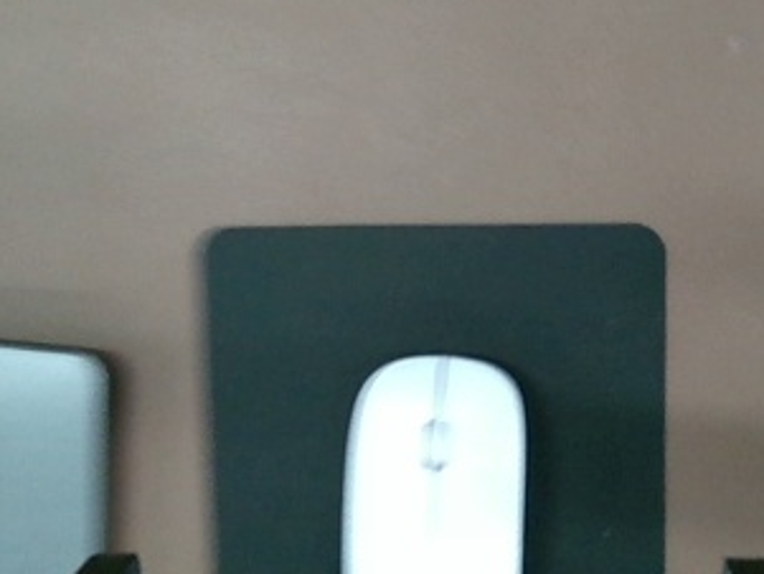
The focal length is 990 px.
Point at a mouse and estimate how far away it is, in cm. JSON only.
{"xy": [432, 516], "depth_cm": 32.5}
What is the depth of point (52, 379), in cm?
34.6
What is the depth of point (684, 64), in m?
0.32
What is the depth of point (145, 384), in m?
0.35
